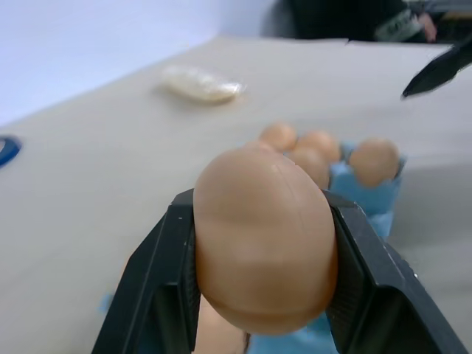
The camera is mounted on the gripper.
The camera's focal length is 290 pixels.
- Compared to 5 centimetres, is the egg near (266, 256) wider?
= nope
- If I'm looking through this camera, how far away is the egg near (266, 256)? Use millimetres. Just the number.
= 65
